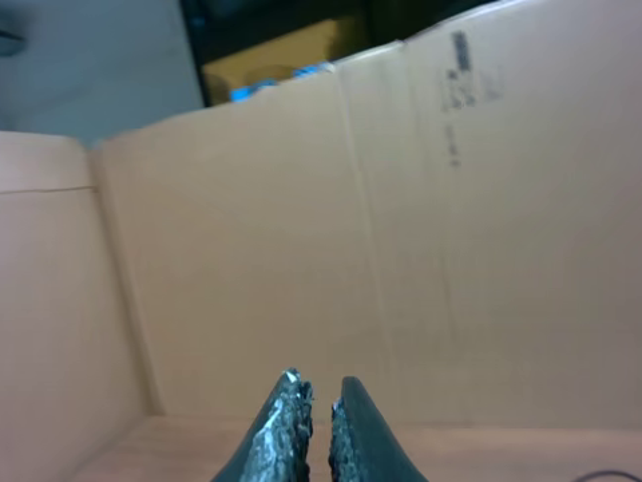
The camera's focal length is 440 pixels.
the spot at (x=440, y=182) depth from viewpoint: 0.812 m
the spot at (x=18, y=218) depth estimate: 1.002 m
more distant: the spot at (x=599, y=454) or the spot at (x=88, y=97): the spot at (x=88, y=97)
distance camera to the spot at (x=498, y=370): 0.822 m
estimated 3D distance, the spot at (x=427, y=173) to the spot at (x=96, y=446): 1.043 m
